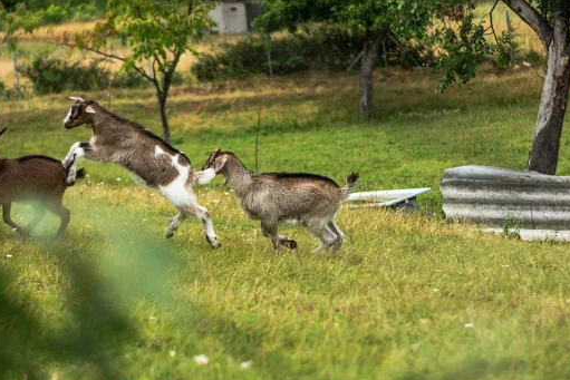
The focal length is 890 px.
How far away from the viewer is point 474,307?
628cm

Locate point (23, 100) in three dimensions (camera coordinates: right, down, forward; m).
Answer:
(-11.78, -4.03, 40.08)

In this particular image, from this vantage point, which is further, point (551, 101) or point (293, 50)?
point (293, 50)

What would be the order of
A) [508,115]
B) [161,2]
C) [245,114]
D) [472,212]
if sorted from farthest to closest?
[245,114] > [508,115] > [161,2] > [472,212]

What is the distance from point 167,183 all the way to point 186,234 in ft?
2.67

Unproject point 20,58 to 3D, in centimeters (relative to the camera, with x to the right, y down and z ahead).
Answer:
(-1388, -691, 4666)

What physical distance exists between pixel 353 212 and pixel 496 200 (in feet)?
6.87

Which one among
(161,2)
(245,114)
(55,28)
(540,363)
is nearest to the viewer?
(540,363)

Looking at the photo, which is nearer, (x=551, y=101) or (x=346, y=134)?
(x=551, y=101)

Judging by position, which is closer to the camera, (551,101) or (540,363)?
(540,363)

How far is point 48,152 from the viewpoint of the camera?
99.8 feet

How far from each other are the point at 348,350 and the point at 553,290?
2.85 meters

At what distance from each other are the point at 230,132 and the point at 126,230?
31.4 meters

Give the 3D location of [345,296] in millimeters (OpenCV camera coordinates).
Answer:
(446, 793, 6585)

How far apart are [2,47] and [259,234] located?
45101mm

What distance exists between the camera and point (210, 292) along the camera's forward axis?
19.4 feet

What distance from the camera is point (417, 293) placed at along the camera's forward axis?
22.2 ft

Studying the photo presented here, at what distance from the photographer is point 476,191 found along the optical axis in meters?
13.0

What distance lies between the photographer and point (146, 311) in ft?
5.42

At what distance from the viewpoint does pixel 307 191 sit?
8.78 metres

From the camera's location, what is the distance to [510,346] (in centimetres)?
482

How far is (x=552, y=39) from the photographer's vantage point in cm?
1518

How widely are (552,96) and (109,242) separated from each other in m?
14.9
